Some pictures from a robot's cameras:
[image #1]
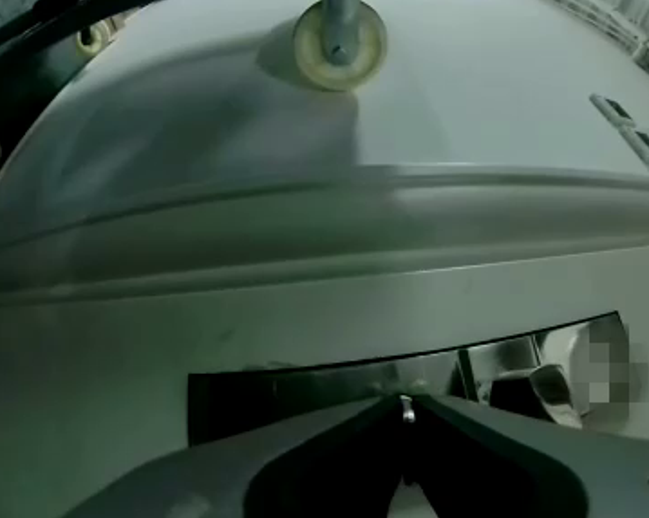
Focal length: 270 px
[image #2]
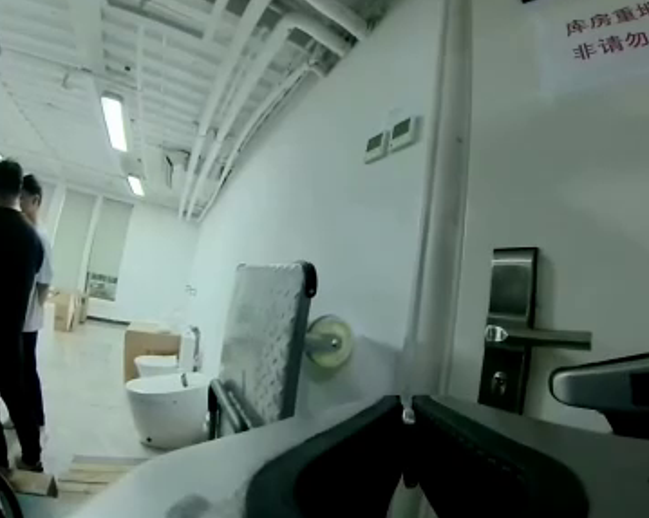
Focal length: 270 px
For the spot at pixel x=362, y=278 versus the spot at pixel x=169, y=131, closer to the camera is the spot at pixel x=362, y=278.
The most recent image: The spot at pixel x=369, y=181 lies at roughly 749 millimeters from the camera.
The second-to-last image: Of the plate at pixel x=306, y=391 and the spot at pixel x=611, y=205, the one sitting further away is the spot at pixel x=611, y=205.
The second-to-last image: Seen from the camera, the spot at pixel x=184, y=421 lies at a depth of 165 millimeters.
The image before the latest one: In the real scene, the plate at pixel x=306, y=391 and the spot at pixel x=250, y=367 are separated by 44 millimeters, point to point.
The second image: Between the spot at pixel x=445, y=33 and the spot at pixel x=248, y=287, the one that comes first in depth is the spot at pixel x=445, y=33.
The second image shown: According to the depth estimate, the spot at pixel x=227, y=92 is 1734 millimeters from the camera.
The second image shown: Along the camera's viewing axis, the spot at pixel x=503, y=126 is 384 millimeters out.
